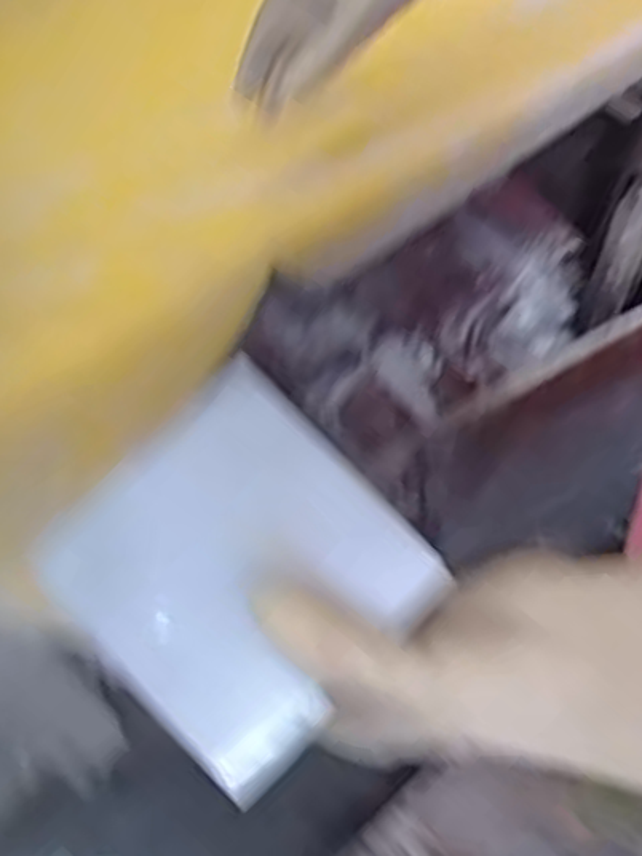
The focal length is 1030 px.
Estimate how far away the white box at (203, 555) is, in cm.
34.0
